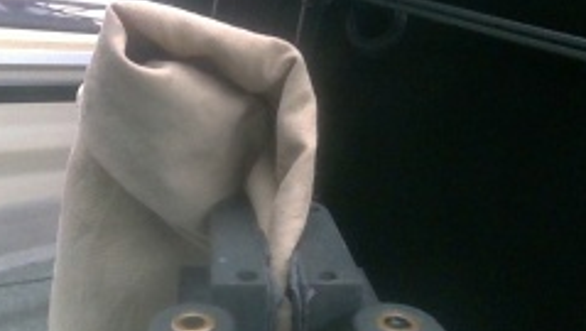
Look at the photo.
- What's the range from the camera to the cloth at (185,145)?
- Around 10.3 centimetres.
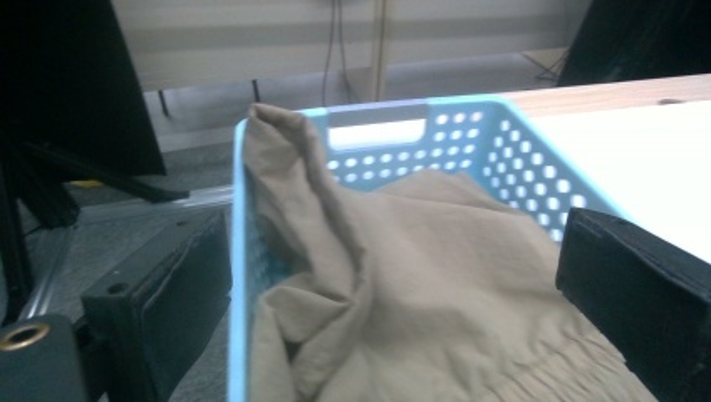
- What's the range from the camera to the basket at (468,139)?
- Around 31.1 centimetres.
